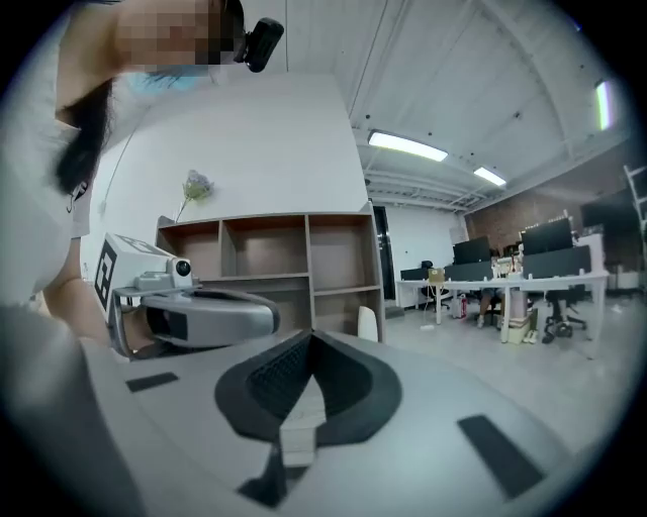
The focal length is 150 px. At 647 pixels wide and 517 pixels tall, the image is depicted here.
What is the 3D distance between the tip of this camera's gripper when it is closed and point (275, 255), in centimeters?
55.3

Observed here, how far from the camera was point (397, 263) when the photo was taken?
3.378 m

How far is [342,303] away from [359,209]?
1.513 ft

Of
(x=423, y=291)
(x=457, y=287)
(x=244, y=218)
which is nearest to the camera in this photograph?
(x=244, y=218)

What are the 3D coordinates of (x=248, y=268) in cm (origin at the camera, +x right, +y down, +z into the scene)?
(-30.5, 4.9, 60.5)

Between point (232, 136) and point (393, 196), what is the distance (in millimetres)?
3718

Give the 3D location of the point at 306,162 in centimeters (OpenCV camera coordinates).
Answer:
(-7.4, -49.7, 72.5)

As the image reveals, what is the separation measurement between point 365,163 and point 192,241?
287.6 cm

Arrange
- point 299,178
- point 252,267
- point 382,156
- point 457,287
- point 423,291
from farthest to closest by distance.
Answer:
1. point 423,291
2. point 382,156
3. point 457,287
4. point 299,178
5. point 252,267

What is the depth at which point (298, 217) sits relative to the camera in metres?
0.545

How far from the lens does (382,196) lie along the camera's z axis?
3414 millimetres

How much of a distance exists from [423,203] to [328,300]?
4.251 m

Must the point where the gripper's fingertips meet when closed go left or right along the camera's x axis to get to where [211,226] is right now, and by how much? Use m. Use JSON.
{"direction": "left", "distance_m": 0.428}

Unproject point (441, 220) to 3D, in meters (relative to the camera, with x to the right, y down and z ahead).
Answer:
(3.501, -1.045, 3.711)

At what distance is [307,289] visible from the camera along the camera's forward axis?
613mm

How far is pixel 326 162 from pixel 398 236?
329.6 cm

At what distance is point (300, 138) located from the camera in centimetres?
74.3

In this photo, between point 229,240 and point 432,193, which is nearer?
point 229,240

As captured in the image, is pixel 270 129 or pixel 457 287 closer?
pixel 270 129

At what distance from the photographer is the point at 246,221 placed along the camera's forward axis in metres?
0.529

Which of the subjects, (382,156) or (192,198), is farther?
(382,156)

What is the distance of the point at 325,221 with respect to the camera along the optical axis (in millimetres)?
607

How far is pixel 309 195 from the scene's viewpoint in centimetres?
70.3

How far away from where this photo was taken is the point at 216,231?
58.3cm

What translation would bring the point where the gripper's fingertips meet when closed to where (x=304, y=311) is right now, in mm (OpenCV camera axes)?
(-60, 175, 500)

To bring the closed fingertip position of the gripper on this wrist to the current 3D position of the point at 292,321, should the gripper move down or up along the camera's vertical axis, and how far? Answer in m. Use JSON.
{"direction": "down", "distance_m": 0.217}

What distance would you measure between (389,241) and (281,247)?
334.8 centimetres
